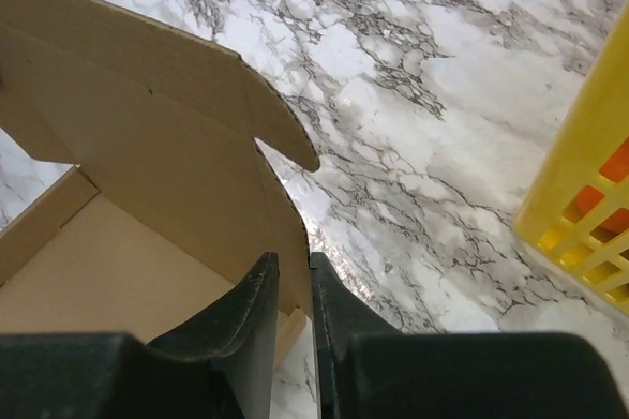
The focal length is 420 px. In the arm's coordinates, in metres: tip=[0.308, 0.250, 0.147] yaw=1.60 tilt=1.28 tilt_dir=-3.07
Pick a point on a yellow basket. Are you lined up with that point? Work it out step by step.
Yellow basket: at (584, 214)
Where the gripper would land if lowered vertically: (328, 318)
Error right in the image ≈ 0.126 m
Error up in the image ≈ 0.029 m
Image right, in the arm's axes = (cos(yaw), sin(yaw)) = (cos(1.60), sin(1.60)) = (-0.029, 1.000)
Image up, in the arm's axes = (-sin(yaw), cos(yaw)) = (-1.000, -0.029)
Move = error right × image right + error up × image up = 0.126 × (-0.029, 1.000) + 0.029 × (-1.000, -0.029) = (-0.033, 0.125) m
Goal = tip + move = (0.308, 0.250) + (-0.033, 0.125) = (0.275, 0.375) m
Length of the move = √((-0.033)² + 0.125²) = 0.129 m
Lined up (within 0.02 m)? 0.129 ≥ 0.02, so no
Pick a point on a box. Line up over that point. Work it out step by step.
Box: at (170, 201)
Where the gripper would land if lowered vertically: (328, 318)
Error right in the image ≈ -0.079 m
Error up in the image ≈ 0.054 m
Image right, in the arm's axes = (cos(yaw), sin(yaw)) = (cos(1.60), sin(1.60)) = (-0.029, 1.000)
Image up, in the arm's axes = (-sin(yaw), cos(yaw)) = (-1.000, -0.029)
Move = error right × image right + error up × image up = -0.079 × (-0.029, 1.000) + 0.054 × (-1.000, -0.029) = (-0.052, -0.081) m
Goal = tip + move = (0.308, 0.250) + (-0.052, -0.081) = (0.256, 0.169) m
Length of the move = √((-0.052)² + (-0.081)²) = 0.096 m
Lined up to begin with (within 0.02 m)? 0.096 ≥ 0.02, so no
